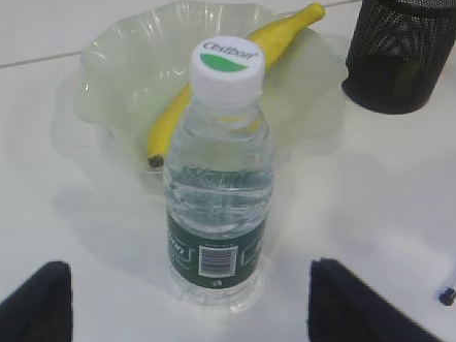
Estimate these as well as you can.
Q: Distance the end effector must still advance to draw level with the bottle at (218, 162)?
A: 12.3 cm.
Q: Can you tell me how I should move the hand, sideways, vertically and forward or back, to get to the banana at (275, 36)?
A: It needs 7.6 cm to the right, 1.7 cm up and 33.9 cm forward.
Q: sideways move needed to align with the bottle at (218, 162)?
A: Approximately 1.4 cm to the right.
